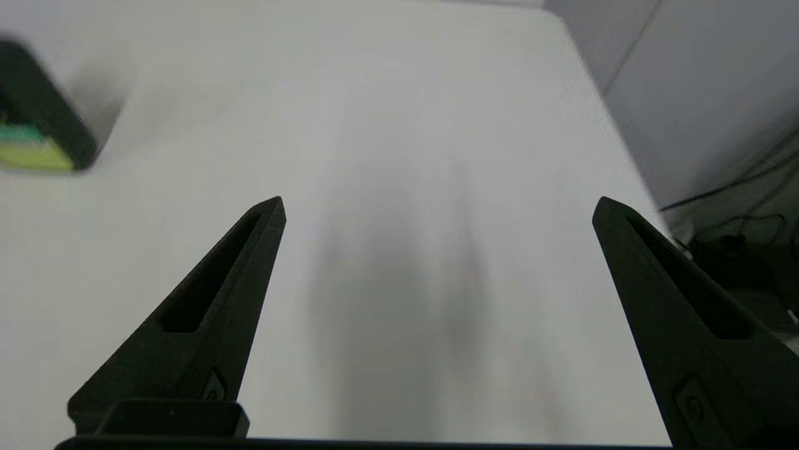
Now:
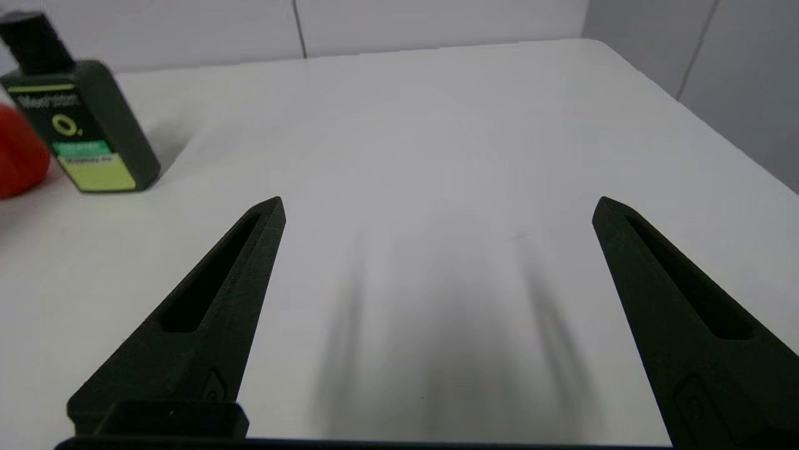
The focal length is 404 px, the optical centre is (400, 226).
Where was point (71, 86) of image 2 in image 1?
out of view
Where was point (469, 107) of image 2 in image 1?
[419, 95]
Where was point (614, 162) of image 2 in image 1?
[535, 185]
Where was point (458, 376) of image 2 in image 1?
[381, 394]
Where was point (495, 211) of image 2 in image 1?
[427, 232]
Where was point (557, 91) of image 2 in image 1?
[503, 86]
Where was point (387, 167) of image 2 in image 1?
[335, 166]
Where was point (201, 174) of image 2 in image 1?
[144, 153]
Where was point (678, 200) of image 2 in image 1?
[575, 235]
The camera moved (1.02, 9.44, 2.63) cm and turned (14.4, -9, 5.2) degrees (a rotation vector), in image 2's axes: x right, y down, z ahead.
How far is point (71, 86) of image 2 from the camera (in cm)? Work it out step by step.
In image 1: out of view, so can't triangulate
Depth: about 27.4 cm
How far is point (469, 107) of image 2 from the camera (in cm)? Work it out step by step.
In image 1: (419, 95)
Lens distortion: small
Corrected for the turn = (419, 95) rotated by (-14.4, 9, -5.2) degrees = (474, 196)
Parallax in y = 196 - 107 = 89 px
Pixels from centre = 196 - 226 = -30 px
Depth = (focal length * move down - pixels from centre * move ahead) / parallax = (404 * 9.44 - (-30) * 2.63) / 89 = (3813.76 - (-78.9)) / 89 = 3892.66 / 89 = 43.7 cm
